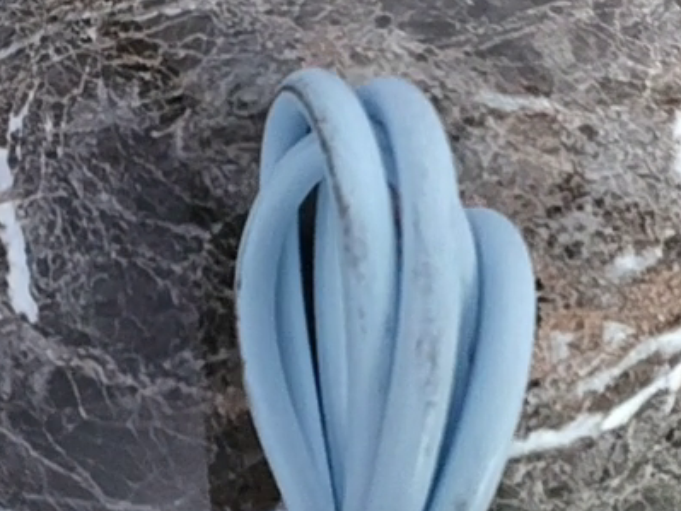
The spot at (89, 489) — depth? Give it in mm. 112mm
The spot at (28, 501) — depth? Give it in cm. 11.2cm
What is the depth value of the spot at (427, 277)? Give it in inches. 2.7in
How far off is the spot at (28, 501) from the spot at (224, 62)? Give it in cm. 10.5cm
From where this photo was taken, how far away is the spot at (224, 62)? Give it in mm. 113mm
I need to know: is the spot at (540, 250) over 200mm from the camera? no
